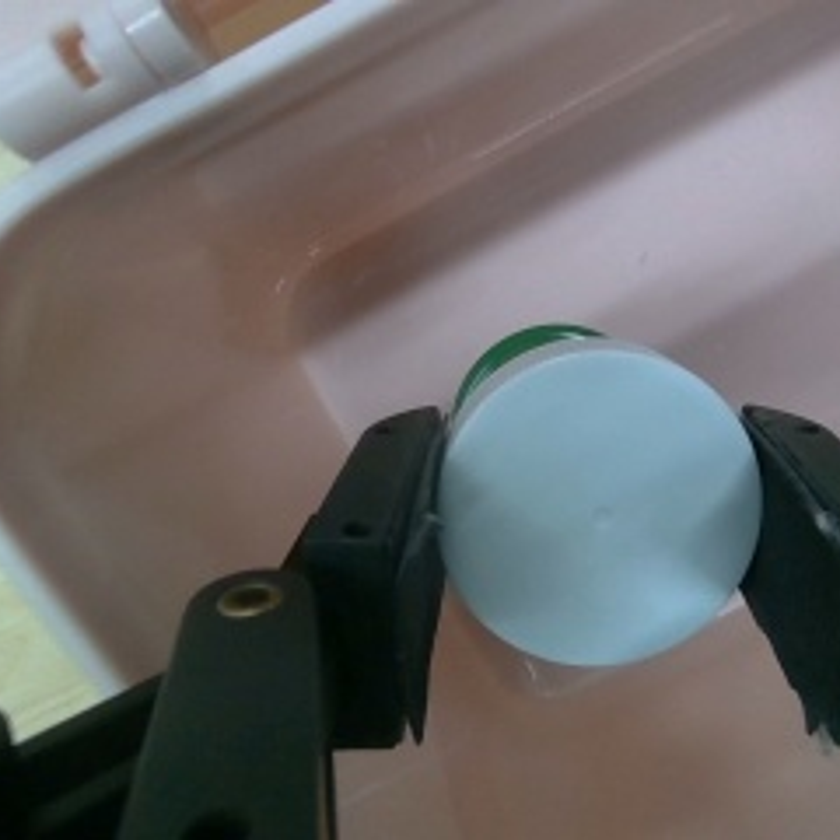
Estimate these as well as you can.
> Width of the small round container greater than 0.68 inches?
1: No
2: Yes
2
